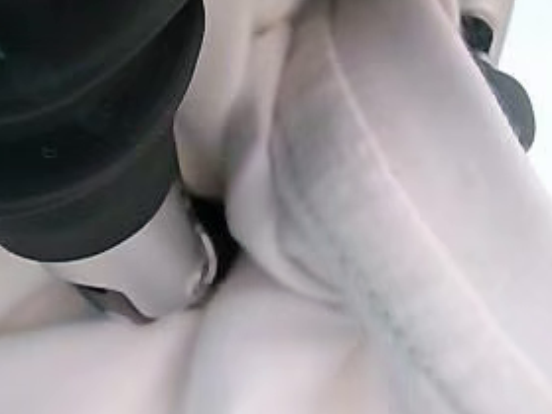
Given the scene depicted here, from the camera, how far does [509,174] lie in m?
0.094

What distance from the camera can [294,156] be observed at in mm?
88

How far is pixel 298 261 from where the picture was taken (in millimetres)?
91

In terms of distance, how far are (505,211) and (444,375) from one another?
2.6 centimetres

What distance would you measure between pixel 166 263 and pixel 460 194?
4.4 centimetres

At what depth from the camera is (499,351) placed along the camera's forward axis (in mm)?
91

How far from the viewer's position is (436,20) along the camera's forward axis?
9.4 centimetres

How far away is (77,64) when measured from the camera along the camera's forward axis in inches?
2.39

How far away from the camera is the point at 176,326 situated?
9.5 cm

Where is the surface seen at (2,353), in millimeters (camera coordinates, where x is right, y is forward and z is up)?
(-41, 89, -22)

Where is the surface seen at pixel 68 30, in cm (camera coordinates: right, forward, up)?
(-2.0, 5.9, 1.7)

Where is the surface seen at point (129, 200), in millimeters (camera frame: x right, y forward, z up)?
(-18, 75, 1)

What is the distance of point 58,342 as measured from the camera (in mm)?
91

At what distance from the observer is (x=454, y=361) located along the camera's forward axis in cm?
9.1
